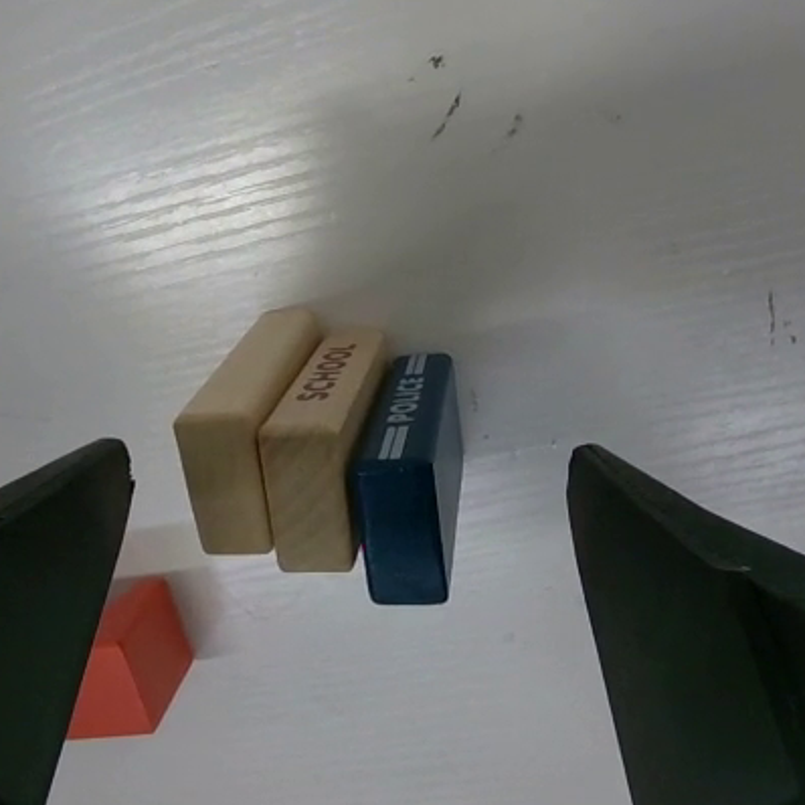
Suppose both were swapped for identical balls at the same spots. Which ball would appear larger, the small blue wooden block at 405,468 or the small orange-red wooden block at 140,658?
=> the small blue wooden block
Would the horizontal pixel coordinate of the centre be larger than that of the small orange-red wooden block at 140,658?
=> yes
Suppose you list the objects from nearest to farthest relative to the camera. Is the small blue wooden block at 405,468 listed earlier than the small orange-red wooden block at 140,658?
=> yes
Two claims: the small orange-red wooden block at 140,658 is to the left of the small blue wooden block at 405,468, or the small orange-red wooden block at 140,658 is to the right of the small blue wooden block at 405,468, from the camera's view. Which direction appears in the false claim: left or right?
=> right
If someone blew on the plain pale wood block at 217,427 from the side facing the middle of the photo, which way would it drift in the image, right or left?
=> left
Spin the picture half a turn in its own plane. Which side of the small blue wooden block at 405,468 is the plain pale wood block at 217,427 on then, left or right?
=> right
